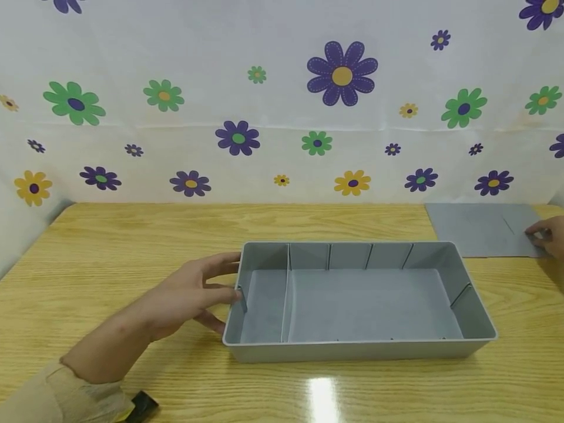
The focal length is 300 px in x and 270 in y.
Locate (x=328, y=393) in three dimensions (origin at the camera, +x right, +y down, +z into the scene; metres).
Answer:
(0.055, 0.239, 0.351)

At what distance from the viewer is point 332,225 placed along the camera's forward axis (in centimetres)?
55.2

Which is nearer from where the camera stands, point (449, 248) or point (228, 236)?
point (449, 248)

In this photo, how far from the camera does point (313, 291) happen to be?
451mm

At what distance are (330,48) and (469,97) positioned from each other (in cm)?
23.6

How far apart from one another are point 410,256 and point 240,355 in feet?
0.95

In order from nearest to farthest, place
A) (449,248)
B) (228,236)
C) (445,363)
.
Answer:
1. (445,363)
2. (449,248)
3. (228,236)

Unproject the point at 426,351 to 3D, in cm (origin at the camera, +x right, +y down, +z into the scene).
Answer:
(19.0, 20.7, 37.3)

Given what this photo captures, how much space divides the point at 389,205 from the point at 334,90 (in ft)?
0.91

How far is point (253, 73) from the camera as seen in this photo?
0.43 m

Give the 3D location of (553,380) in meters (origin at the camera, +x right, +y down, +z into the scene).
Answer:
(0.337, 0.236, 0.330)

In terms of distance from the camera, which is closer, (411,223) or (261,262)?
(261,262)

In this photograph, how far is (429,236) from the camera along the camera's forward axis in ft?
1.71

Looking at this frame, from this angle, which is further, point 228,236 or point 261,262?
point 228,236

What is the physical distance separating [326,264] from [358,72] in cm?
31.7

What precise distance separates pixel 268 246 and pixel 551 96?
1.670 feet

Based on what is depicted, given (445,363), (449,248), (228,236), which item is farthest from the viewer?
(228,236)

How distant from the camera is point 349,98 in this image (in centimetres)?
43.9

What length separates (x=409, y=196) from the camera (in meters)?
0.57

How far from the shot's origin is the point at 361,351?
0.38 metres

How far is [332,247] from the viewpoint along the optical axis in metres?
0.44

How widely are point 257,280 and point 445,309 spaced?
287 mm

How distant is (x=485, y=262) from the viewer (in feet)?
1.54
